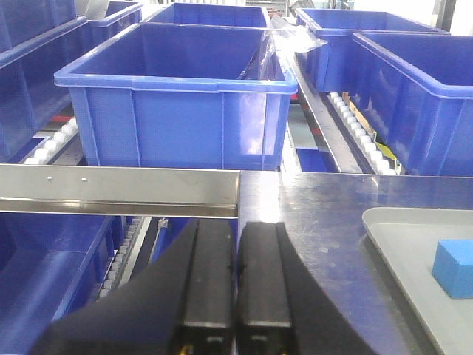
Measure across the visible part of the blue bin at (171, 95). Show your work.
True span ≈ 31.9 cm
Endpoints: (71, 92), (289, 99)
Span in pixels = √((289 - 71)² + (99 - 92)²) = 218 px
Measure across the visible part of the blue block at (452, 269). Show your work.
True span ≈ 4.7 cm
Endpoints: (452, 240), (452, 297)
Span in pixels = 297 - 240 = 57 px
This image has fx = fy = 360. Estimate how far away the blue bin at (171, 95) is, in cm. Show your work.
Distance = focal length × true span / span in pixels = 360 × 31.9 / 218 = 52.7 cm
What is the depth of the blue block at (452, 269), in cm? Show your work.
Distance = focal length × true span / span in pixels = 360 × 4.7 / 57 = 29.7 cm
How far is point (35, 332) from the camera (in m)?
0.876
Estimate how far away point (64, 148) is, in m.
0.708
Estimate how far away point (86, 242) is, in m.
1.145
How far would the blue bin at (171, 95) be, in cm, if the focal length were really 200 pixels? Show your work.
Distance = focal length × true span / span in pixels = 200 × 31.9 / 218 = 29.3 cm
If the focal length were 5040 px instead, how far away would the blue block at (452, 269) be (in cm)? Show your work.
Distance = focal length × true span / span in pixels = 5040 × 4.7 / 57 = 415.6 cm
